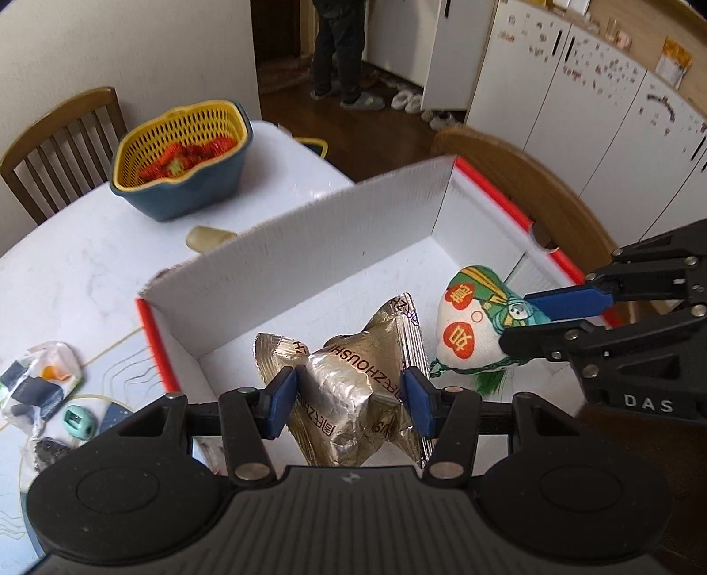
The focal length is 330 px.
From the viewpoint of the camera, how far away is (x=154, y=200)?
11.96 inches

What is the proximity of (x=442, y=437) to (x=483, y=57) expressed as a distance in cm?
202.6

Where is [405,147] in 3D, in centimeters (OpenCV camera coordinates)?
(31.3, -82.8, 171.9)

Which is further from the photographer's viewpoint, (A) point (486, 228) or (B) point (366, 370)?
(A) point (486, 228)

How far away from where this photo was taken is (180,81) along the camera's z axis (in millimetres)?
859

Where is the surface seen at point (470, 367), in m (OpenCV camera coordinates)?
(0.069, 0.041, 0.177)

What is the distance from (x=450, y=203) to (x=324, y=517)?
30.8 cm

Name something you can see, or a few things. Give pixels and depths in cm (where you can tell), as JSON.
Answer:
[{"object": "plastic bag", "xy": [40, 381]}, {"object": "sachet", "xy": [469, 327], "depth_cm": 17.7}, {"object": "blue bowl", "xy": [181, 155]}, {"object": "crumpled silver foil packet", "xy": [349, 376], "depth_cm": 13.7}, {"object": "open white cardboard box", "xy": [309, 248], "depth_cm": 25.9}]

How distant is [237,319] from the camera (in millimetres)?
267

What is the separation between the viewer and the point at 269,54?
7.261 ft

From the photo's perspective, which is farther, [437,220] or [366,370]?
[437,220]

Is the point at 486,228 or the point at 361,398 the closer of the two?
the point at 361,398

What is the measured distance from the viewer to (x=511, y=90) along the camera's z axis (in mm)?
1379

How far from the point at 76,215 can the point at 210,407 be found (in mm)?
485

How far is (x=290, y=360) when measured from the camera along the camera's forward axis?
0.159 metres

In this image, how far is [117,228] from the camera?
351 millimetres

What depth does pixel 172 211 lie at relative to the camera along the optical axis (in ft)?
1.118

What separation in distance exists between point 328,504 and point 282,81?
2.697 m
